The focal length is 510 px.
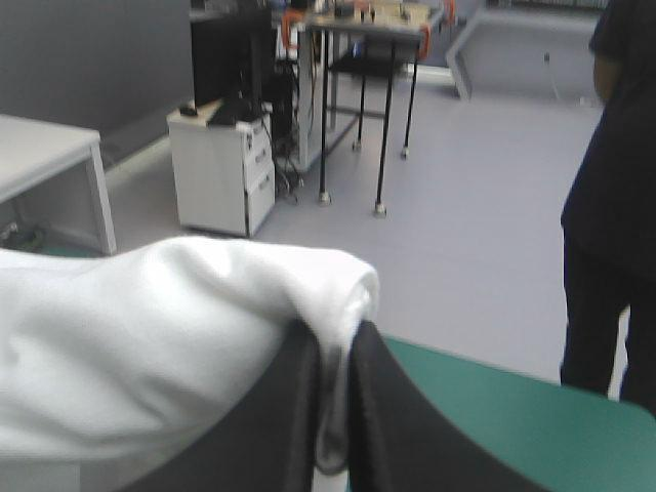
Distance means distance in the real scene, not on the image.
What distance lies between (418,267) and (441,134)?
79.71 inches

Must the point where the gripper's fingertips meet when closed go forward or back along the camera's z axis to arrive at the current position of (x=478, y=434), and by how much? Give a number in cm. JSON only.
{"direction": "forward", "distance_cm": 62.6}

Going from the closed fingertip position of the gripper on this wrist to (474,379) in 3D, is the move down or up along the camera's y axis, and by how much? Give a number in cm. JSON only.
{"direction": "down", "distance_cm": 22.7}

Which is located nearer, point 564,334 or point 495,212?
point 564,334

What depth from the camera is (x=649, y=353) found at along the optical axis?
3.885ft

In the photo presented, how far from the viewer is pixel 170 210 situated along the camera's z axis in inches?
119.00

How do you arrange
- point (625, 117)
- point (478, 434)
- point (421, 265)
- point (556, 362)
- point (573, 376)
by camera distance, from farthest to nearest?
point (421, 265)
point (556, 362)
point (573, 376)
point (625, 117)
point (478, 434)

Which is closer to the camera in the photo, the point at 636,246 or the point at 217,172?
the point at 636,246

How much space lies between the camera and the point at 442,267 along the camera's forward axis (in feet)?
8.470

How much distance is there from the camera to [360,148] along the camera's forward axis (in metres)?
3.995

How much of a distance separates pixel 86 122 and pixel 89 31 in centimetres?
55.7

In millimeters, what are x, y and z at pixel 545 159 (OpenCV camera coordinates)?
(1663, -479, 3872)

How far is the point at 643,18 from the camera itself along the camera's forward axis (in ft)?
3.257

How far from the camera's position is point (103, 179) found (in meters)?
2.444

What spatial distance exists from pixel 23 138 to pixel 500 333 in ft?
7.386

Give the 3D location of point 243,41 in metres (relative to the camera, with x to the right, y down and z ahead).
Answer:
(-0.404, -0.877, 2.466)

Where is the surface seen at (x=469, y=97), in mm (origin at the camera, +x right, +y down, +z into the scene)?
(1456, -1268, 5172)

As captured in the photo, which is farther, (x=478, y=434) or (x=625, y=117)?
(x=625, y=117)

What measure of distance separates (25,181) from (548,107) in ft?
15.388

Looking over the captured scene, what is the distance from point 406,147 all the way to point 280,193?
1.223 meters

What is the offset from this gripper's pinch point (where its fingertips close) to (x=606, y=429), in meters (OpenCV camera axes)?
(0.416, 0.278, 0.641)

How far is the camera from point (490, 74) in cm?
500.3

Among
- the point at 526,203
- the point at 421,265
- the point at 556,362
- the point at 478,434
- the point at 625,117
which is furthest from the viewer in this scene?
the point at 526,203

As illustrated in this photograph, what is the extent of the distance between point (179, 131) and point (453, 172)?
195.3cm

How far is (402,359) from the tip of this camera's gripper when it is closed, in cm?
78.7

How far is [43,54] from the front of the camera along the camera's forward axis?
2842 millimetres

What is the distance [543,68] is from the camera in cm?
484.5
